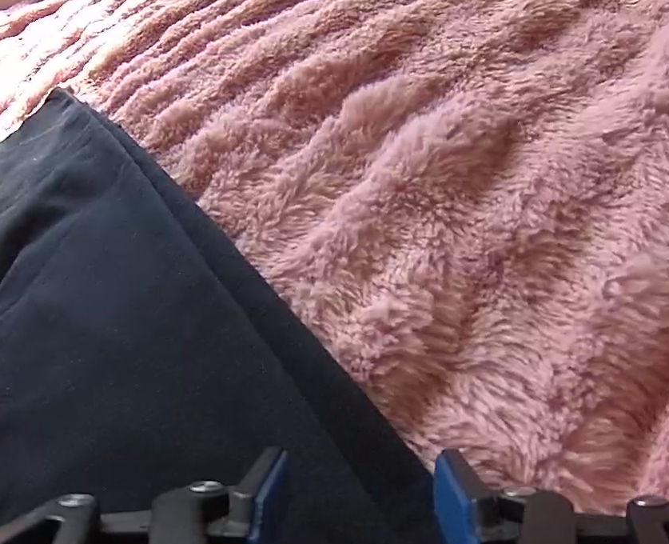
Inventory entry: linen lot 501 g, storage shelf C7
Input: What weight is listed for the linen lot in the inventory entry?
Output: 501 g
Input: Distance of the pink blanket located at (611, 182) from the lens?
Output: 0.225 metres
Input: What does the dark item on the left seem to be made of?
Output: Fabric
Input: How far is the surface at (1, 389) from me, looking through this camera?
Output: 0.281 metres
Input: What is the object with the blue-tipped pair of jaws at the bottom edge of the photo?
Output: A robot gripper
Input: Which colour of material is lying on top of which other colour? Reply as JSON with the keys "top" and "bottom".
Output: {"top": "black", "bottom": "pink"}
